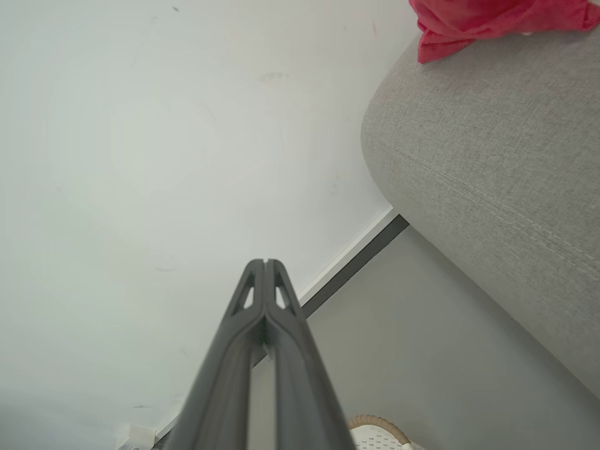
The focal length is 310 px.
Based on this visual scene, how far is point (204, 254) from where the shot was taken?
0.620m

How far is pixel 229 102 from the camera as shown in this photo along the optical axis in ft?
1.652

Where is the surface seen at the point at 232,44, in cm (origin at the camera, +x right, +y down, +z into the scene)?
(-10.4, -27.4, 46.8)

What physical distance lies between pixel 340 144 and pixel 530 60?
371mm

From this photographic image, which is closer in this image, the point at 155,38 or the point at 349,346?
the point at 155,38

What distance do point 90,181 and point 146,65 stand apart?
0.220m

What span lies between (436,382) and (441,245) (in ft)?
0.939

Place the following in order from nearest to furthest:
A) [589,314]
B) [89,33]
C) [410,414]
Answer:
1. [589,314]
2. [89,33]
3. [410,414]

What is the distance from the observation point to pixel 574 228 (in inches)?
6.87

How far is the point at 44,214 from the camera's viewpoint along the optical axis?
50.4cm

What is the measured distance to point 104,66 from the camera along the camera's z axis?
1.431 feet

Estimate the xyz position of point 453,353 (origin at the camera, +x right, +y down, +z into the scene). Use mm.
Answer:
(246, 208, 497)

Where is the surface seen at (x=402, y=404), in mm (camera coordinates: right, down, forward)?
(172, 304, 504)

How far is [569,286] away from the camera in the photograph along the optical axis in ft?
0.588

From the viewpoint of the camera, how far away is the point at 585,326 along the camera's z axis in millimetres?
176

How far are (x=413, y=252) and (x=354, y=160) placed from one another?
236 millimetres

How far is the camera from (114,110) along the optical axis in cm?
46.5

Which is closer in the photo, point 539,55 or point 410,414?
point 539,55

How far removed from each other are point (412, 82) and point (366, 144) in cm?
9.6

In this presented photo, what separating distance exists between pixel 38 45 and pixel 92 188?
0.220 metres

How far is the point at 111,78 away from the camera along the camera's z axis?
0.445 m

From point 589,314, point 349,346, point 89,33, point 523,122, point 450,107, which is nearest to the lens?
point 589,314
